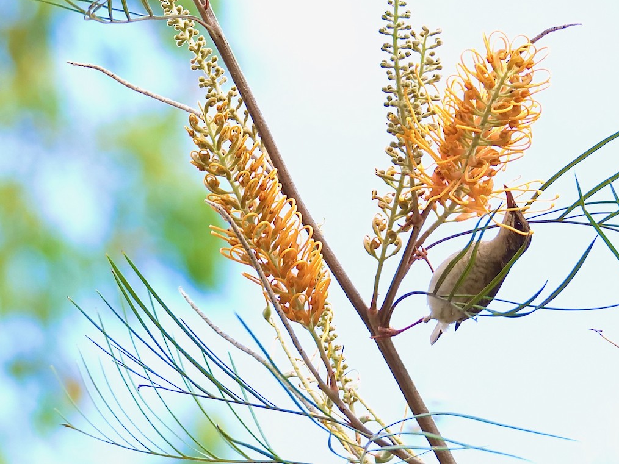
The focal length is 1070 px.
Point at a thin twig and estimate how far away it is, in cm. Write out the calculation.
Location: (140, 89)
Endpoints: (69, 61), (200, 116)
Span in pixels = √((200 - 69)² + (116 - 61)²) = 142 px
Physical span ≈ 5.2 cm
Distance = focal length · physical span / span in pixels = 1070 · 5.2 / 142 = 39.2 cm
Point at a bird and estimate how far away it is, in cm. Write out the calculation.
Location: (477, 272)
Endpoints: (430, 344), (522, 214)
Span in pixels = √((522 - 430)² + (344 - 214)²) = 159 px
Physical span ≈ 6.1 cm
Distance = focal length · physical span / span in pixels = 1070 · 6.1 / 159 = 41.1 cm
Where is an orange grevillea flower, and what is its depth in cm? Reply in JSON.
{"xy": [249, 187], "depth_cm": 35.9}
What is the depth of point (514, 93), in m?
0.361
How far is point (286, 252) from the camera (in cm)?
36.7
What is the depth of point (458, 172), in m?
0.372
